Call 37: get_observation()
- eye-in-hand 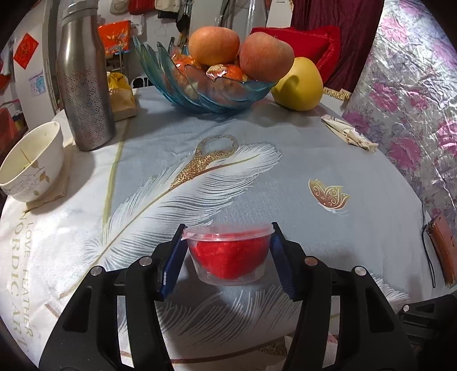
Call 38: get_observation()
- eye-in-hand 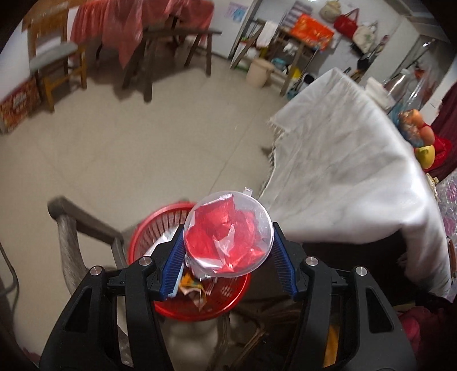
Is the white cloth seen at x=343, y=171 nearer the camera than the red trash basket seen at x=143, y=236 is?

Yes

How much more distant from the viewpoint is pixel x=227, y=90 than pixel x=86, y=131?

Approx. 27.3in

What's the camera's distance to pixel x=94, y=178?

Approx. 25.6in

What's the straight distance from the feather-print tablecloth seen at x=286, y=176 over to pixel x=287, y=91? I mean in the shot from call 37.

Approx. 8.7in

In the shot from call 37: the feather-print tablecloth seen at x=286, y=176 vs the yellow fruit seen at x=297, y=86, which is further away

The yellow fruit

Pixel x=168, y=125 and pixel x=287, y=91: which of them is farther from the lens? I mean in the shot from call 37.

Pixel x=287, y=91

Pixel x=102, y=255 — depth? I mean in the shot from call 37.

Approx. 4.1in

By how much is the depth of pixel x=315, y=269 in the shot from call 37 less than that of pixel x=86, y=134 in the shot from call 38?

26.5in

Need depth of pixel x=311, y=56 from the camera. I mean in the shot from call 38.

Approx. 57.7in

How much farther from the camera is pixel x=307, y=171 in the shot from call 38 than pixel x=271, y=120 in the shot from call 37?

2.5in

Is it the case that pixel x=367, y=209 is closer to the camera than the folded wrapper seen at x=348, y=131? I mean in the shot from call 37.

Yes

